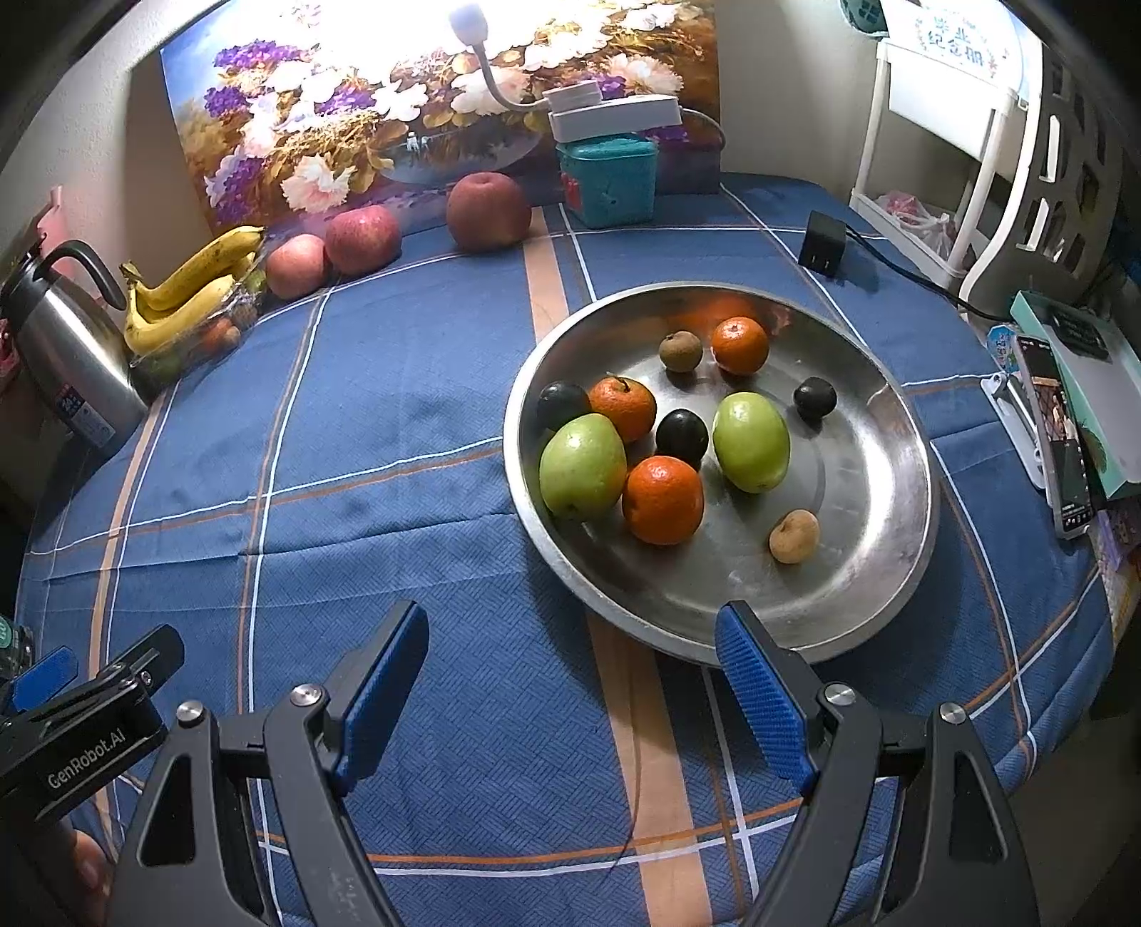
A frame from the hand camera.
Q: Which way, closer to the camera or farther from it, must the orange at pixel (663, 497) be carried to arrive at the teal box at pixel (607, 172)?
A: farther
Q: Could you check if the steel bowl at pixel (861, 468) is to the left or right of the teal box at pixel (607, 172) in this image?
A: right
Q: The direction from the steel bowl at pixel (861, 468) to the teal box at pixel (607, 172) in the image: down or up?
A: up
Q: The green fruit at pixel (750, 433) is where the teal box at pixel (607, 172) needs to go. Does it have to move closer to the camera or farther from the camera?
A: closer
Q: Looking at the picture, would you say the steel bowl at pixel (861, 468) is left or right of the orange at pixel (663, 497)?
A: right
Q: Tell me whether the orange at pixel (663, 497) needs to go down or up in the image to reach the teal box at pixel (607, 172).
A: up
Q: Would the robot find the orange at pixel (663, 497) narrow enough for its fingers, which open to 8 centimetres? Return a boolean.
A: true
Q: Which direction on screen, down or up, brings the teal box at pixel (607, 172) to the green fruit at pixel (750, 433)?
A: down
